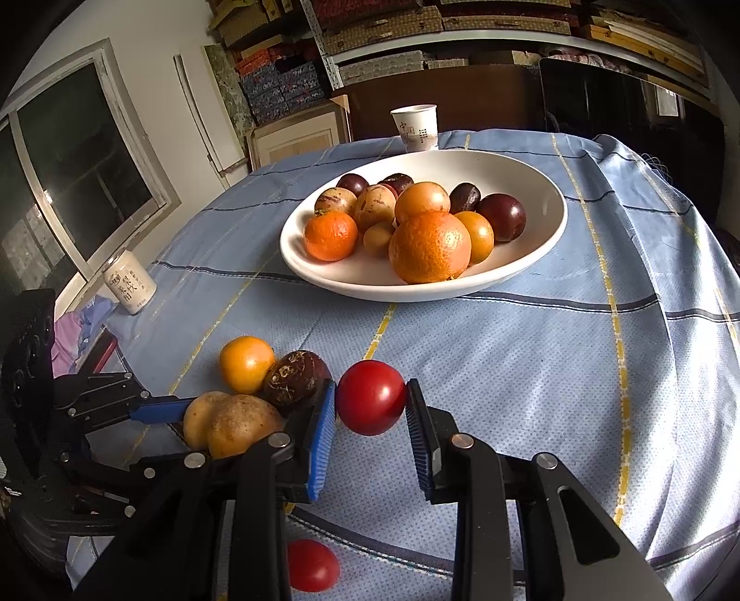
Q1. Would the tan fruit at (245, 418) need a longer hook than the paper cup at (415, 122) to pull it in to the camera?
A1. no

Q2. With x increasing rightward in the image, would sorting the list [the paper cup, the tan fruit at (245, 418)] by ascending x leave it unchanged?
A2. no

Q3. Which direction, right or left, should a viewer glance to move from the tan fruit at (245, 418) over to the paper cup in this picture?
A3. right

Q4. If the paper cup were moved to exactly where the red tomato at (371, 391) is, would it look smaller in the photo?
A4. no

